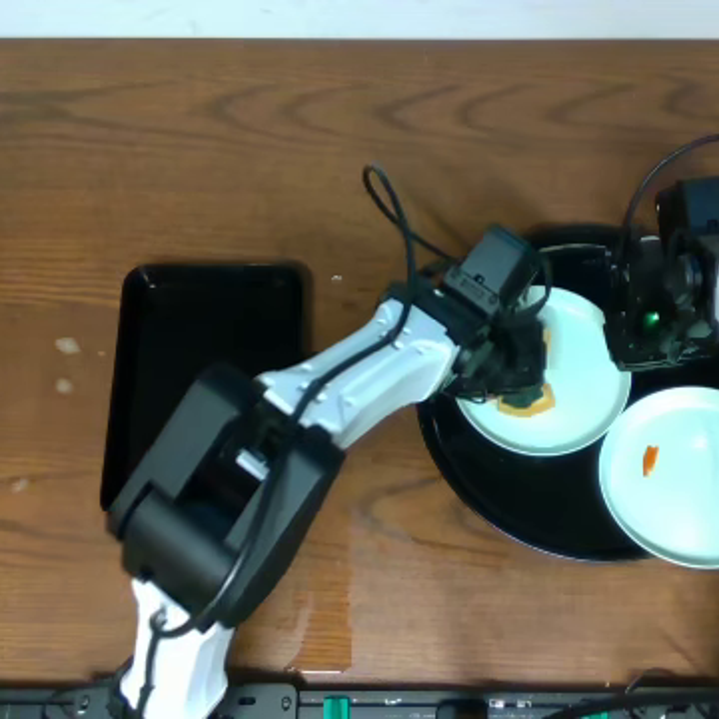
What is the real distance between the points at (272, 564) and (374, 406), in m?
0.120
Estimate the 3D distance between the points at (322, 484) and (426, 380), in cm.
16.5
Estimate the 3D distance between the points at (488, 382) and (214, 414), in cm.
36.5
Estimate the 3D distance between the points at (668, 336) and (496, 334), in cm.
16.0
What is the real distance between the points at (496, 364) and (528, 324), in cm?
6.1
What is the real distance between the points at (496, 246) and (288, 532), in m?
0.318
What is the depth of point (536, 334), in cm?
81.4
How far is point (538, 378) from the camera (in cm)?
80.6
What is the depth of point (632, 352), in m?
0.843
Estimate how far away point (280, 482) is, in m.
0.480
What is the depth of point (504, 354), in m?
0.787
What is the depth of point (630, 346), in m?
0.844
